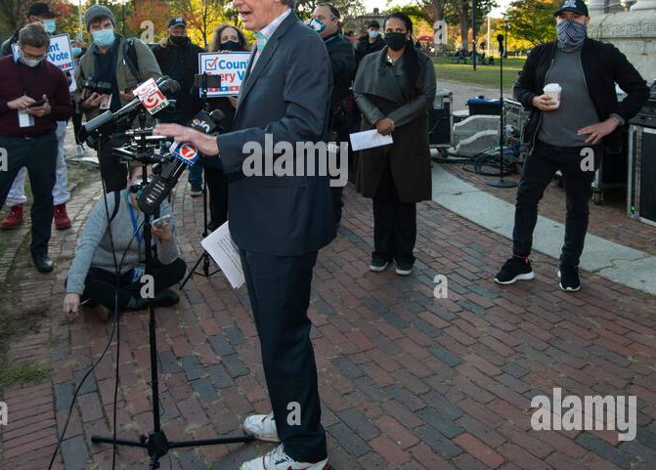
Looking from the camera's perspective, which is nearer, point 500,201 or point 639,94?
point 639,94

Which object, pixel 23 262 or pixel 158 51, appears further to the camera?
pixel 158 51

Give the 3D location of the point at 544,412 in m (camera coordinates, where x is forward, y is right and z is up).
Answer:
(3.77, 1.18, -0.97)

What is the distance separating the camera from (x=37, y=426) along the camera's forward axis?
3.66 meters

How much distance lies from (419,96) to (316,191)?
332 cm

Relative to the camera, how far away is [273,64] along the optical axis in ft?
8.94

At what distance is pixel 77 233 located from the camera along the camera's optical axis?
24.2ft

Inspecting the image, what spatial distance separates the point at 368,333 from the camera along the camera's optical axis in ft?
15.8

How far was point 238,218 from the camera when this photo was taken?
2.86m

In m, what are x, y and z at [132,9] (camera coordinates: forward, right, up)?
(52.54, -15.91, 18.36)

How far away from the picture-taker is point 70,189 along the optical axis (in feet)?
32.0

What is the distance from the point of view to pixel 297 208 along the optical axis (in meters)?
2.75

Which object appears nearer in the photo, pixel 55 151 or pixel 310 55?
pixel 310 55

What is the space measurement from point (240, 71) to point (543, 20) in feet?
76.8

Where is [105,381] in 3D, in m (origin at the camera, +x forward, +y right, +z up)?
(4.13, -1.40, -0.91)

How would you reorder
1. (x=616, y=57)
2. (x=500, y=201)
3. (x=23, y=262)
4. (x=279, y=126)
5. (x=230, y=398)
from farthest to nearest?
(x=500, y=201) → (x=23, y=262) → (x=616, y=57) → (x=230, y=398) → (x=279, y=126)

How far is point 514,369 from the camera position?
427cm

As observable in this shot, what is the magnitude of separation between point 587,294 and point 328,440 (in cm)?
292

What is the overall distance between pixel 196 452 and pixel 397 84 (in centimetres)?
366

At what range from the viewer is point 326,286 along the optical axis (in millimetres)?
5762

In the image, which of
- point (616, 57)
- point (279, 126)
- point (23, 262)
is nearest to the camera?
point (279, 126)

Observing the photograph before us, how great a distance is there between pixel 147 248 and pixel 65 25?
54849mm

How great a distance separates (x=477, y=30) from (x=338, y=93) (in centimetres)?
6049
